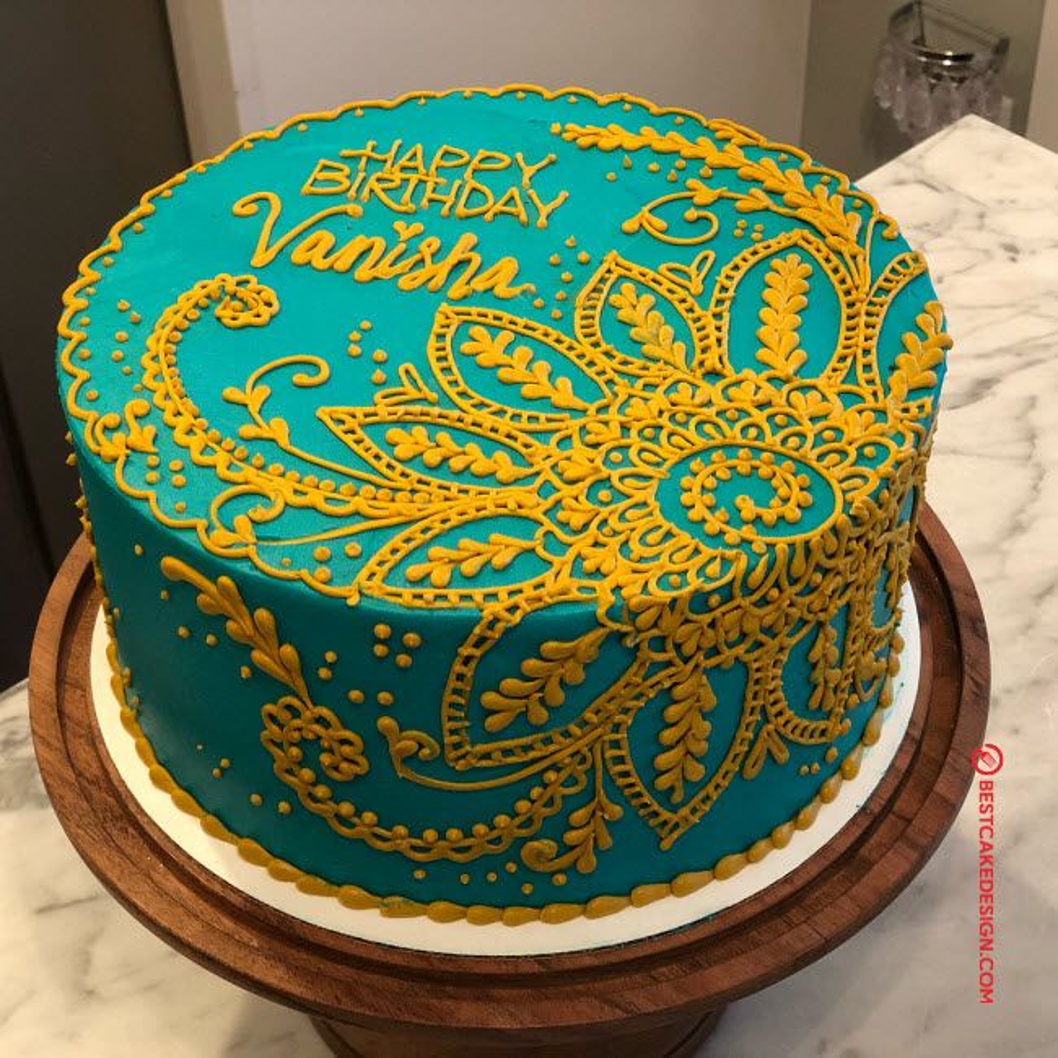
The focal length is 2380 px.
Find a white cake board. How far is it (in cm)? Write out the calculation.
Pixel: (502, 936)
Edge pixels: (189, 852), (866, 800)
Size in pixels = √((866 − 189)² + (852 − 800)²) = 679 px
Physical size ≈ 20.0 cm
Distance from the camera = focal length × physical size ÷ size in pixels = 2380 × 20.0 ÷ 679 = 70.1 cm
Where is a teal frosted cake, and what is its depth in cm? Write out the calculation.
Pixel: (502, 497)
Edge pixels: (85, 523), (925, 458)
Size in pixels = √((925 − 85)² + (523 − 458)²) = 843 px
Physical size ≈ 24.1 cm
Distance from the camera = focal length × physical size ÷ size in pixels = 2380 × 24.1 ÷ 843 = 68.0 cm
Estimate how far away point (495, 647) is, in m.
0.631
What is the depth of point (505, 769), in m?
0.654
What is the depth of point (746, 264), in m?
0.734
